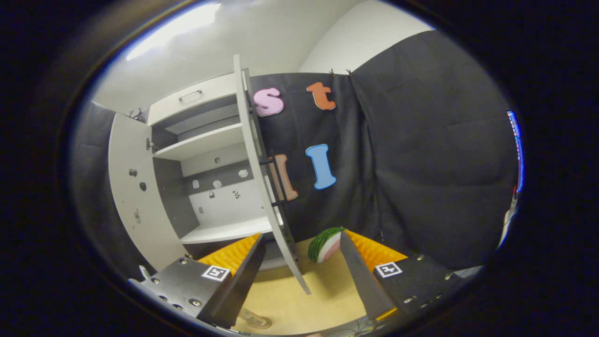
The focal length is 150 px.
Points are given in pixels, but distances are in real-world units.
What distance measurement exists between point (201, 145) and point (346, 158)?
88.7 centimetres

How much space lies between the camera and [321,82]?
3.196 feet

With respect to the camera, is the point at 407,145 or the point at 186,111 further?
the point at 407,145

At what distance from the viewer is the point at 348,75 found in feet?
3.392

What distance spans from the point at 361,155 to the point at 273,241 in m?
0.920

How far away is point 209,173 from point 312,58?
2.123 meters

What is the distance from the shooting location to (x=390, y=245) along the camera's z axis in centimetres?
95.8

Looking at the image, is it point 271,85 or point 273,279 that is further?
point 271,85

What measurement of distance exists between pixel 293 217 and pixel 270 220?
67.7 cm

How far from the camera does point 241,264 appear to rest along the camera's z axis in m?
0.085

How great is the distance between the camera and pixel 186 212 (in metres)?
0.606

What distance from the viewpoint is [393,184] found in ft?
2.955

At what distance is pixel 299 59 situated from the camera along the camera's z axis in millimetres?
1821

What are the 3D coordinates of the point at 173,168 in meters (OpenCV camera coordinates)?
(-0.675, -0.023, 0.587)

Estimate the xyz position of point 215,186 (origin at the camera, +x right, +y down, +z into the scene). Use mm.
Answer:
(-487, 94, 760)

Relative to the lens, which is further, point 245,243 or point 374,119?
point 374,119

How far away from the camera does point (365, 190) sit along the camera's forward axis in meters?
1.036

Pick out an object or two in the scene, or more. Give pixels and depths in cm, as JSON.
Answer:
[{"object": "watermelon-slice toy", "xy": [325, 243], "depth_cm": 67.8}]
